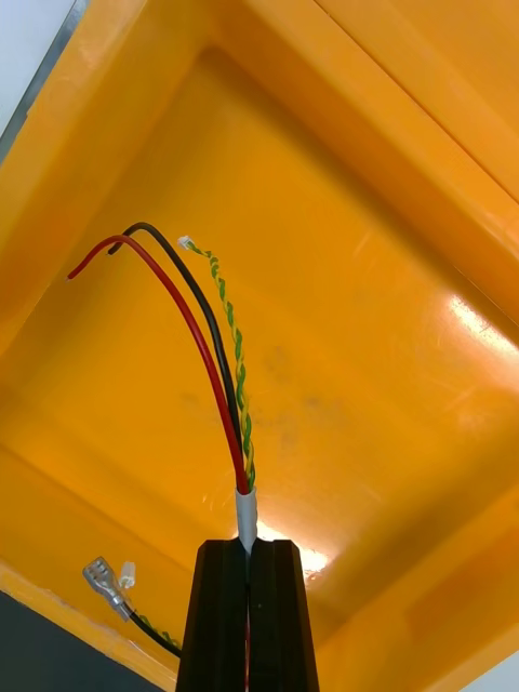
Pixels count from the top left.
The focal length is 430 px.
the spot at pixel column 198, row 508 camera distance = 286 mm
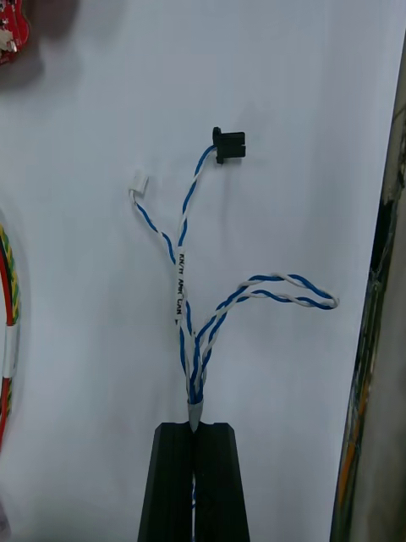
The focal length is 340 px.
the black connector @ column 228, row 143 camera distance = 114 mm
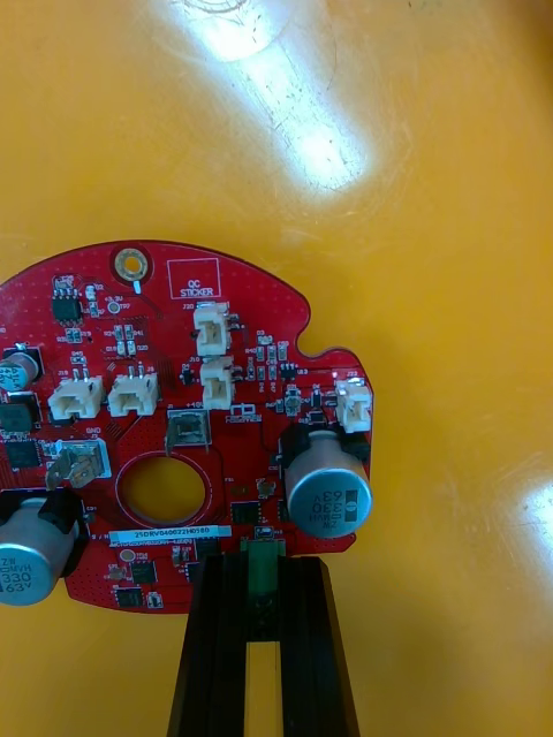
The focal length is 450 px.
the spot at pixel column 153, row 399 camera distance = 89 mm
